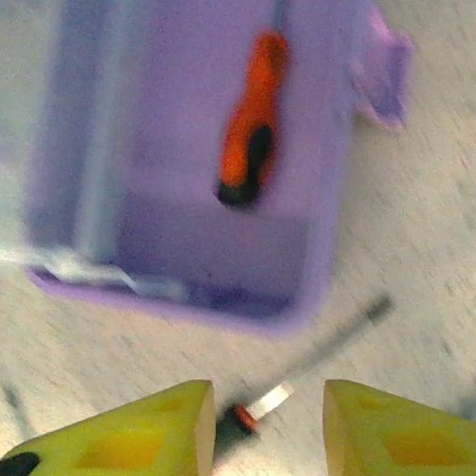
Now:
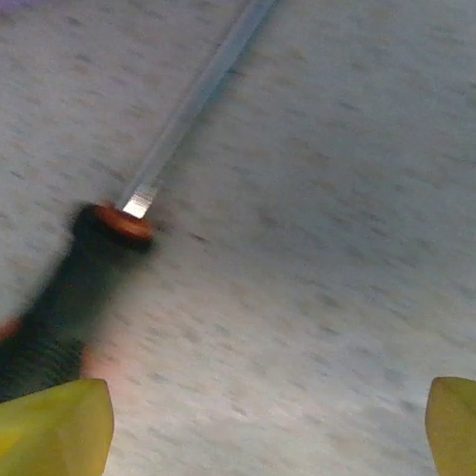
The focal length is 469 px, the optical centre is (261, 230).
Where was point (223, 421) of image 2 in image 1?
out of view
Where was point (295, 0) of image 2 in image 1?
[359, 339]
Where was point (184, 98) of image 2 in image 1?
[292, 363]
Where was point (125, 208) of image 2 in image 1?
[248, 406]
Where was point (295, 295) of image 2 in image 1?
out of view
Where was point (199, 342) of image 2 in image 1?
out of view
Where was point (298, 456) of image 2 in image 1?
out of view
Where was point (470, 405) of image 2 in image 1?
on the gripper
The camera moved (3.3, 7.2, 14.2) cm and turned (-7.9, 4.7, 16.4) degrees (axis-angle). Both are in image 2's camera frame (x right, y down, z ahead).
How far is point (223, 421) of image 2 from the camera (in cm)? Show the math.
Match in image 1: out of view, so can't triangulate
Depth by eye ≈ 14.5 cm
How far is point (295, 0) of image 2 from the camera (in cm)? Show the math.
Match in image 1: (359, 339)
Lens distortion: small
Corrected for the turn = (359, 339) rotated by (7.9, -4.7, -16.4) degrees = (335, 247)
Disparity in y = 247 - 0 = 247 px
Pixels from centre = 247 - 230 = 17 px
Depth = (focal length * move down - pixels from centre * move ahead) / disparity = (469 * 7.2 - 17 * 14.2) / 247 = (3376.8 - 241.4) / 247 = 3135.4 / 247 = 12.7 cm
